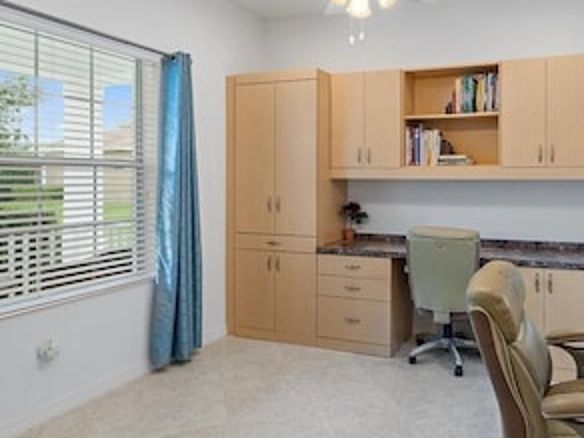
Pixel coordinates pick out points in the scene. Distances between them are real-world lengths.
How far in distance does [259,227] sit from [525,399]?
9.71 feet

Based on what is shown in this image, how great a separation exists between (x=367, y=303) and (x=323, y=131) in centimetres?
142

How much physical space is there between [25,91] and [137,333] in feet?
5.43

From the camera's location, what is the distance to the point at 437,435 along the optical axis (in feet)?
7.95

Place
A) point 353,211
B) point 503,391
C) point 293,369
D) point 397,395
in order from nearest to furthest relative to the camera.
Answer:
point 503,391, point 397,395, point 293,369, point 353,211

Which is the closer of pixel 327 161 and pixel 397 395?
pixel 397 395

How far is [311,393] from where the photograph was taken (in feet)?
10.1

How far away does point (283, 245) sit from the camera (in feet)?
13.1

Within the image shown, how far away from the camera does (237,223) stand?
14.0ft

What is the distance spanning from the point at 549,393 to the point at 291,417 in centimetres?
155

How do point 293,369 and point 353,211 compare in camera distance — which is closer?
point 293,369

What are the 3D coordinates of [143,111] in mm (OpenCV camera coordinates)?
(-965, -784, 3666)

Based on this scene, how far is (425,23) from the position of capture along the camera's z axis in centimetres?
365

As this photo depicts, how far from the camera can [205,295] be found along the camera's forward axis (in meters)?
4.08

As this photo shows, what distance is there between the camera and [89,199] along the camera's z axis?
3363 mm

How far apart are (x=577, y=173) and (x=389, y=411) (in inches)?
78.5

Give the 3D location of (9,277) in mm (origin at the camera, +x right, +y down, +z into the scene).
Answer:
(-1382, 278, 2976)

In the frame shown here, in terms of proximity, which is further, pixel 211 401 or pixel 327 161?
pixel 327 161

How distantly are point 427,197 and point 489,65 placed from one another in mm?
1200

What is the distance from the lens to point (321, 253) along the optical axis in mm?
3807

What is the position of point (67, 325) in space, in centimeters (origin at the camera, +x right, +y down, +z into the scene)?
(-120, 59, 321)

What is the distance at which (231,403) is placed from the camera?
3063mm

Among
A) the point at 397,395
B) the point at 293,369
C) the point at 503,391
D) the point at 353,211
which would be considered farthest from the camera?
the point at 353,211
